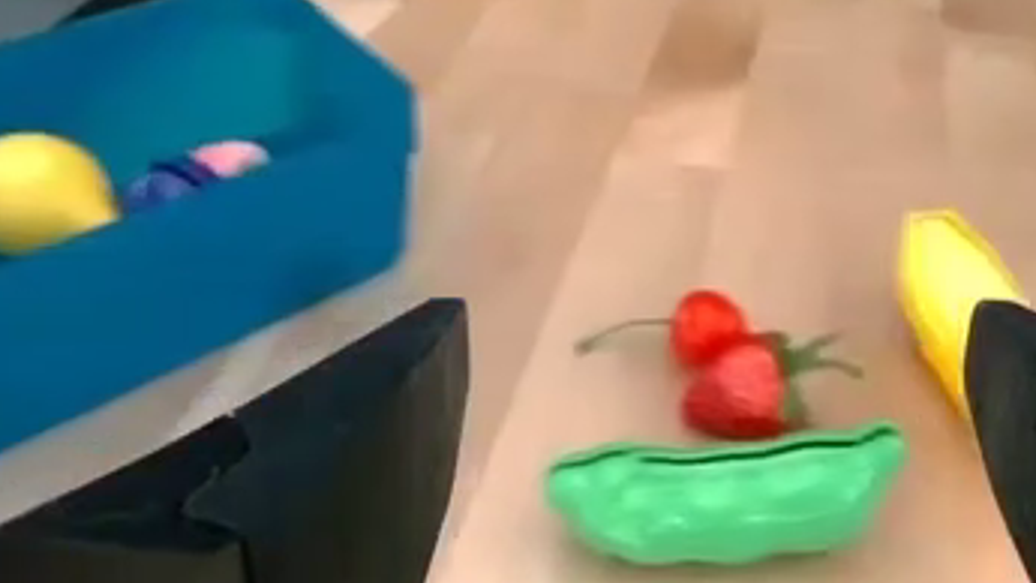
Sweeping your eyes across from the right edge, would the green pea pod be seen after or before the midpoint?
before
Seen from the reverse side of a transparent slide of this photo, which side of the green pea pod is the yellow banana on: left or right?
left
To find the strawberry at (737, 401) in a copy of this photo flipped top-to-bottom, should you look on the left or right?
right
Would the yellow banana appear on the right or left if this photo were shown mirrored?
left
